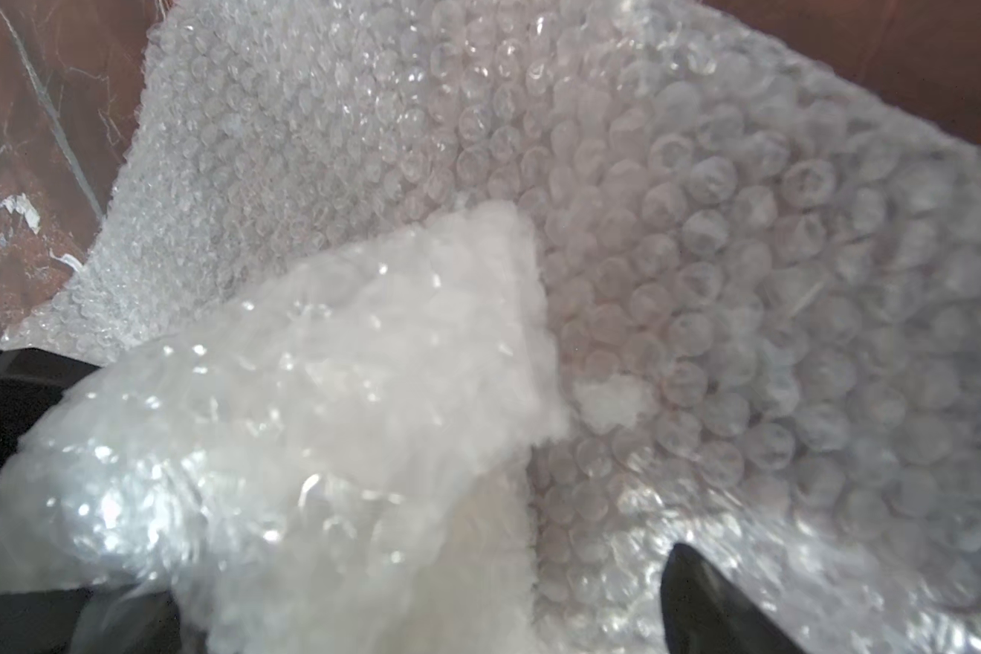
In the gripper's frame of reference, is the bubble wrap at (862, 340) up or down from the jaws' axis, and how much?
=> up by 1.1 in
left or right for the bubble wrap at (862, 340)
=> right
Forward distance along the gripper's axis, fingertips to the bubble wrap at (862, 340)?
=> 1.2 in
